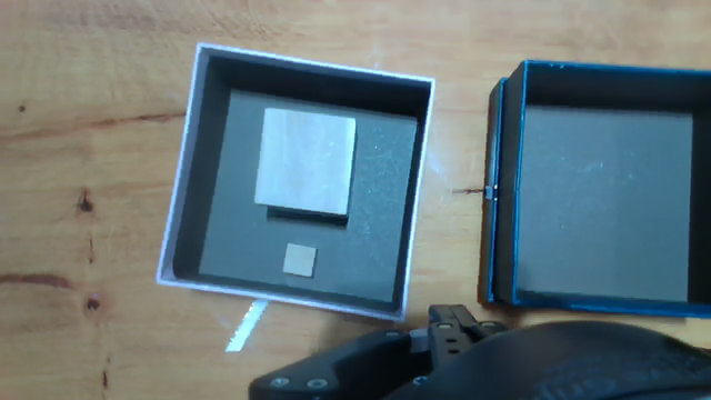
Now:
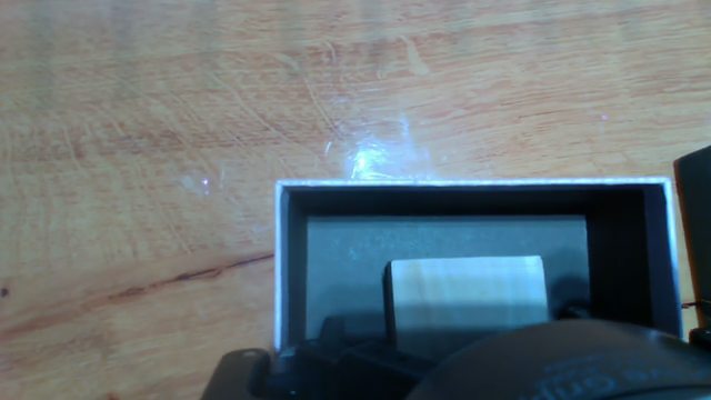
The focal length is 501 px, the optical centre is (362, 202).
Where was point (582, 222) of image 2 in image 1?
[414, 122]
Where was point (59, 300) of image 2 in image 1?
[58, 120]
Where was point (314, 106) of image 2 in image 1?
[250, 14]
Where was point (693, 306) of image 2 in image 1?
[480, 192]
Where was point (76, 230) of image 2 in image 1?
[75, 74]
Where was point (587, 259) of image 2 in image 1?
[411, 150]
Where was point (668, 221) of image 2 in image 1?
[428, 107]
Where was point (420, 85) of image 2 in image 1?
[326, 10]
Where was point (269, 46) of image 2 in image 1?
out of view
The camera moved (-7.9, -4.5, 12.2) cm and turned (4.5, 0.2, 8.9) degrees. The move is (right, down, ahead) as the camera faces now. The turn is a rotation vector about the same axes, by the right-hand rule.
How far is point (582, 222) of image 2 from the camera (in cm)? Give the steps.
Match in image 1: (414, 122)
Lens distortion: small
With the camera's turn undone = (414, 122) rotated by (-4.5, -0.2, -8.9) degrees = (402, 155)
Parallax in x = 402 - 582 = -180 px
Pixels from centre = 402 - 362 = 40 px
Depth = (focal length * move right - pixels from centre * move ahead) / parallax = (501 * (-7.9) - 40 * 12.2) / (-180) = (-3957.9 - 488) / (-180) = -4445.9 / (-180) = 24.7 cm
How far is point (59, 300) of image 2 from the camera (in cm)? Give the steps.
Match in image 1: (58, 120)
Lens distortion: small
With the camera's turn undone = (58, 120) rotated by (-4.5, -0.2, -8.9) degrees = (51, 207)
Parallax in y = 207 - 300 = -93 px
Pixels from centre = 207 - 202 = 5 px
Depth = (focal length * move down - pixels from centre * move ahead) / parallax = (501 * (-4.5) - 5 * 12.2) / (-93) = (-2254.5 - 61) / (-93) = -2315.5 / (-93) = 24.9 cm
